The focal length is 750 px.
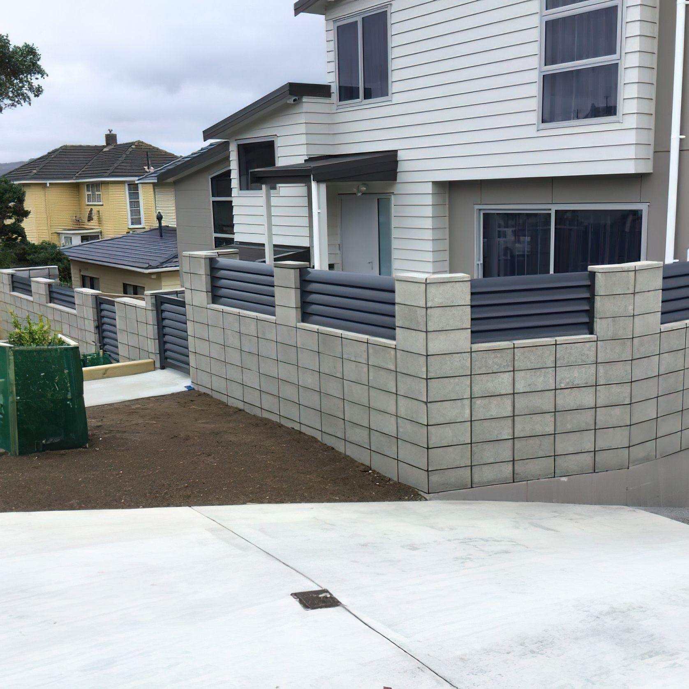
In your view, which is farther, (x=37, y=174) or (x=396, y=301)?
(x=37, y=174)

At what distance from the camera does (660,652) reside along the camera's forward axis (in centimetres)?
405

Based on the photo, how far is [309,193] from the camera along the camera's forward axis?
13.5m

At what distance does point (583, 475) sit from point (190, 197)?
14591 millimetres

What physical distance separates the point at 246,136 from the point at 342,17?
304 centimetres

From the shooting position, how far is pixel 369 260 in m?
13.4

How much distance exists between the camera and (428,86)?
11.8 meters

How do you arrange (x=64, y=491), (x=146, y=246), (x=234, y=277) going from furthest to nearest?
(x=146, y=246) > (x=234, y=277) > (x=64, y=491)

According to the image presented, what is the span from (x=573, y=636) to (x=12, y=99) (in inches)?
1257

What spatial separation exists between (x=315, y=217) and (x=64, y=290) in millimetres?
7857

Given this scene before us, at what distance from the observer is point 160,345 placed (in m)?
13.3

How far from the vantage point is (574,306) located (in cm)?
734

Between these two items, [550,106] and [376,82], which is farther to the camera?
[376,82]

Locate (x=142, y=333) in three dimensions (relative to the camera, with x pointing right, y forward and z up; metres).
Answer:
(-3.66, 13.67, 0.21)

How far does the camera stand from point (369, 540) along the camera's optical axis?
5.89m

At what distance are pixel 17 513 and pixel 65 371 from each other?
78.7 inches

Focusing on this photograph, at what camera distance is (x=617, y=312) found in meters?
7.32

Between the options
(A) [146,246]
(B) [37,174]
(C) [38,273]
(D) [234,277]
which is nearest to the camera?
(D) [234,277]

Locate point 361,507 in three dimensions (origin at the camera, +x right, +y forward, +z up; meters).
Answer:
(0.16, 6.83, -1.48)

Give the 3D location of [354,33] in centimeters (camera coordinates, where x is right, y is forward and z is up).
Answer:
(17, 1306, 540)

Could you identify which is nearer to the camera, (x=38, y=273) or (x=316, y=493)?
(x=316, y=493)

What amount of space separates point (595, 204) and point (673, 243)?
1.26 metres

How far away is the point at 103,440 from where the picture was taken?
8508 mm
